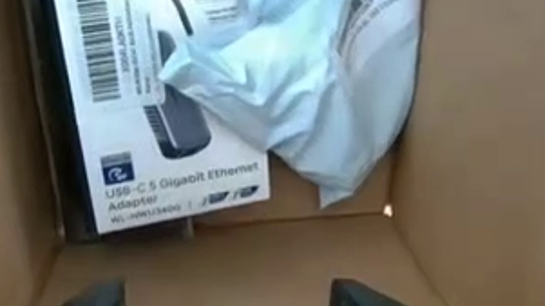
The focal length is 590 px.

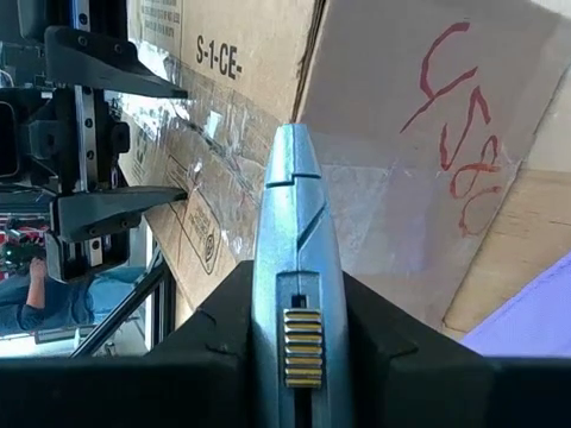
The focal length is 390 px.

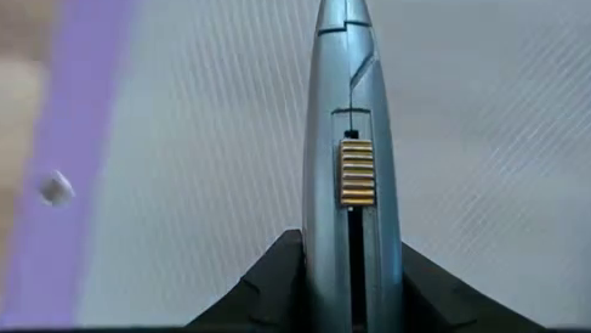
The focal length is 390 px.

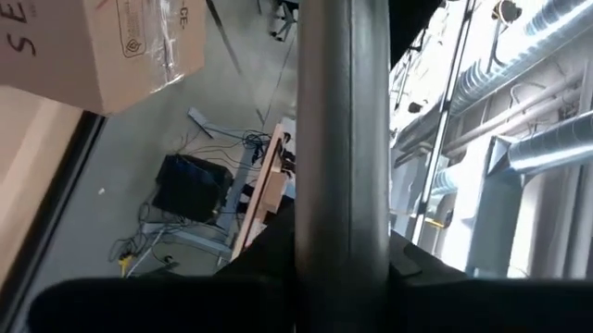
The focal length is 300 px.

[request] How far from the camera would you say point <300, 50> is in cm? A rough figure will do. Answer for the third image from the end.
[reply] 12 centimetres.
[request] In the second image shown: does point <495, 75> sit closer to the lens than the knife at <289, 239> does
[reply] Nope.
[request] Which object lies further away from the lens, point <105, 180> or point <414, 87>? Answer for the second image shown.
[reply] Point <105, 180>.
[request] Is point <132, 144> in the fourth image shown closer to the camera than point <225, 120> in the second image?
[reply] Nope.
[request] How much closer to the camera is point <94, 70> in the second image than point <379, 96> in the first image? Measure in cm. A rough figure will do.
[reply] 7 centimetres.
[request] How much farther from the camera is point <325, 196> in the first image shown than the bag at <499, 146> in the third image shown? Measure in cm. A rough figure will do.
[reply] 15 centimetres.
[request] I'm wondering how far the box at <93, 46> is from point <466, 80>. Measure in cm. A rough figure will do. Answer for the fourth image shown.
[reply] 427 centimetres.
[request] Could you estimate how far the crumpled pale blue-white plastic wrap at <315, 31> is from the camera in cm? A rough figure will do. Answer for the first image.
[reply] 25 centimetres.
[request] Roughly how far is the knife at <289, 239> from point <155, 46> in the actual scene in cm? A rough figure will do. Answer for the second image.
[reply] 21 centimetres.
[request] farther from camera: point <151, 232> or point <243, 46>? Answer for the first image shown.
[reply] Point <151, 232>.
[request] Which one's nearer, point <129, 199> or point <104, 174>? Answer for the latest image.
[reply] Point <104, 174>.
